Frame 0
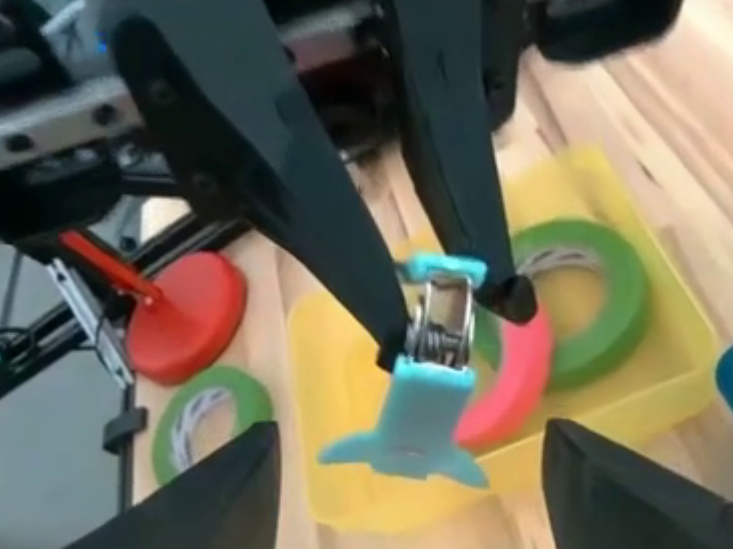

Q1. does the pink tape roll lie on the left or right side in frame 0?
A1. right

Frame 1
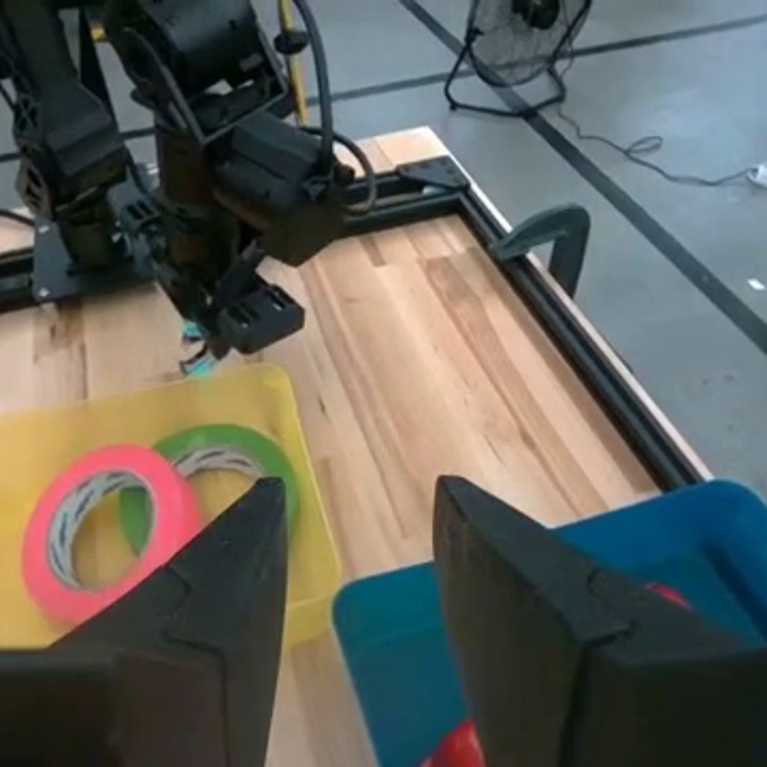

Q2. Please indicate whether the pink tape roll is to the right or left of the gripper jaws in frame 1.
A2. left

